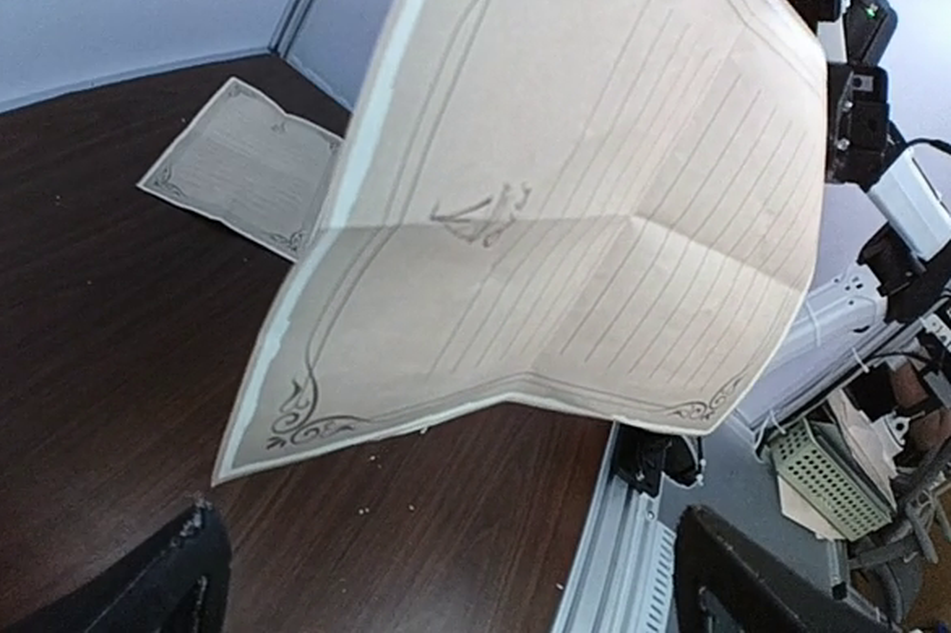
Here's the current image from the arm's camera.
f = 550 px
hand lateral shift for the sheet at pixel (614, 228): Right: 5 cm
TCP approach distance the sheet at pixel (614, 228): 10 cm
